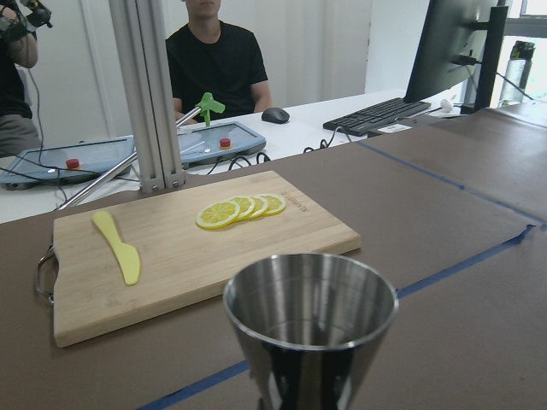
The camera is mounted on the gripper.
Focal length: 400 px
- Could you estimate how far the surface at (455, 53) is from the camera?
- The camera is 40.1 inches from the surface at (455, 53).
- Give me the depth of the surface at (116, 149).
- The depth is 41.3 inches.
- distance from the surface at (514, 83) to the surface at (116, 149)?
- Straight line: 46.3 inches.
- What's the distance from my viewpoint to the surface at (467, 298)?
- The surface at (467, 298) sits about 15.5 inches away.
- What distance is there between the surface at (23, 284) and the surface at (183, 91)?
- Best guess: 54.1 inches.
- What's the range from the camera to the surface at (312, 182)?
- I'd estimate 25.7 inches.
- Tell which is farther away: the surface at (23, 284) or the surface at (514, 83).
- The surface at (514, 83), I'd say.
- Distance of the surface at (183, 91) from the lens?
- Close to 66.2 inches.
